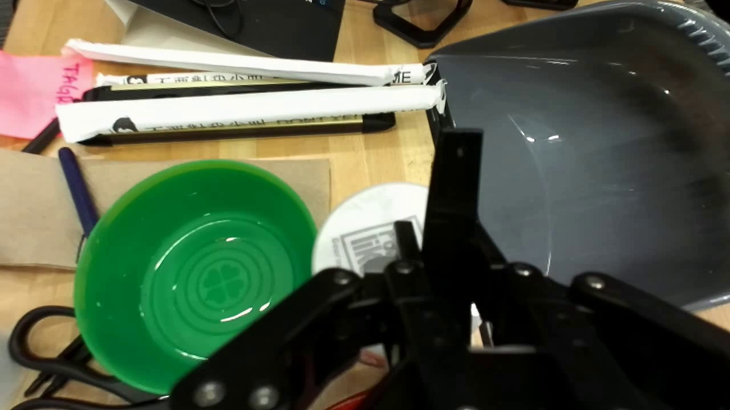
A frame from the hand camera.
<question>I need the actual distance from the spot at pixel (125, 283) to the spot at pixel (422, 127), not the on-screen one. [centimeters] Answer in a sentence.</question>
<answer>The vector from the spot at pixel (125, 283) to the spot at pixel (422, 127) has a length of 22.2cm.</answer>
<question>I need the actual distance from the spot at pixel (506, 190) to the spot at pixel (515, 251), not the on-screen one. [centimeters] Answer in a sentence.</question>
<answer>The vector from the spot at pixel (506, 190) to the spot at pixel (515, 251) has a length of 4.4cm.</answer>
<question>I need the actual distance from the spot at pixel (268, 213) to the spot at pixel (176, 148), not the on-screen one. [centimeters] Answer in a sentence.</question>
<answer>The vector from the spot at pixel (268, 213) to the spot at pixel (176, 148) has a length of 10.0cm.</answer>
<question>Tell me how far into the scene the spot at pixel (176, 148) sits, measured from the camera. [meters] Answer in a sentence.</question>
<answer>Relative to the camera, the spot at pixel (176, 148) sits at a depth of 0.300m.</answer>
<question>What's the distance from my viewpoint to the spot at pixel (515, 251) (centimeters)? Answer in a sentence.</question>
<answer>Relative to the camera, the spot at pixel (515, 251) sits at a depth of 27.2cm.</answer>
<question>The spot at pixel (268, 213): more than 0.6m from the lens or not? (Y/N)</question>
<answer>N</answer>
